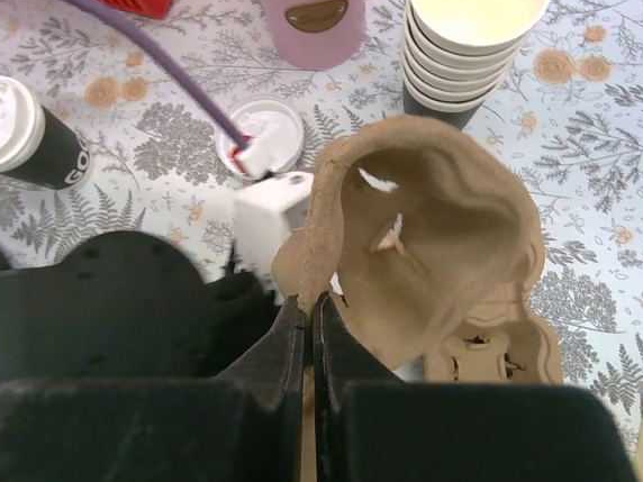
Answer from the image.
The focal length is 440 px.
Prompt: Relative to the camera, is point (361,201) nearer than point (313,120)? Return a boolean.
Response: true

Prompt: Measure how far point (361,201) and point (244,46) are from each other. Give it in cm.
Response: 39.1 cm

Prompt: Between point (208,289) and point (244,46), which is nearer the lens?
Response: point (208,289)

Prompt: Work out how far point (625,103) is from the camera's viewpoint. Give it in cm.
Response: 44.5 cm

Prompt: Give the 3D distance separating point (246,84) and point (75,160). Give it in cm.
Response: 19.7 cm

Prompt: Calculate the distance from point (625,103) to point (313,120). Give it in cm.
Response: 31.5 cm

Prompt: If I'm looking through this camera, how far away is point (246,84)? Give it in cm.
Response: 49.0 cm

